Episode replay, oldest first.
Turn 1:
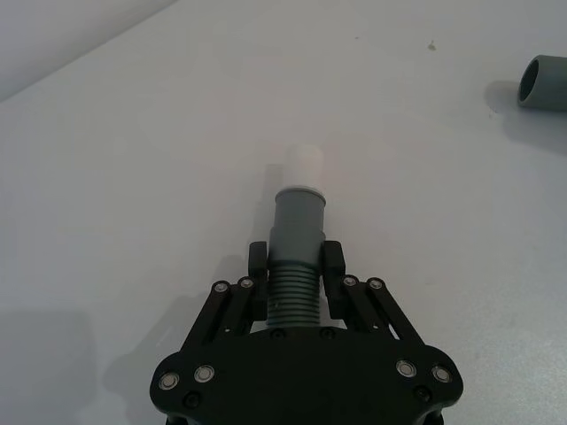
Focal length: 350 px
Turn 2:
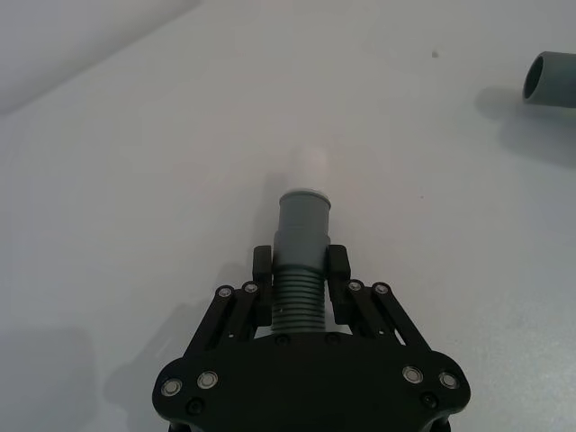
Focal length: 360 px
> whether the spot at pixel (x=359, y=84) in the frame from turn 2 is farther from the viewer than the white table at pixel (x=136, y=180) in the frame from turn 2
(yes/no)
yes
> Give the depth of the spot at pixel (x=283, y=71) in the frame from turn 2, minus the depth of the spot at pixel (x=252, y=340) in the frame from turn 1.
11.6 centimetres
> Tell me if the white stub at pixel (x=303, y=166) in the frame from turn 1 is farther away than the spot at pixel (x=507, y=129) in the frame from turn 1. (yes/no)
no
